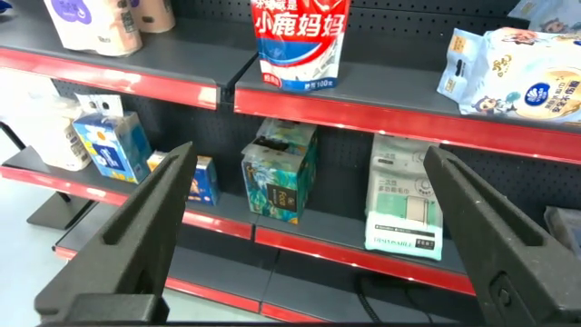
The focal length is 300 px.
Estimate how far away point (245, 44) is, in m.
0.61
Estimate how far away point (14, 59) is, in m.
0.58
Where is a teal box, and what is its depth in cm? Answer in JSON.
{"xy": [112, 135], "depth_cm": 72.6}
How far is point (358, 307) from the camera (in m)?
0.96
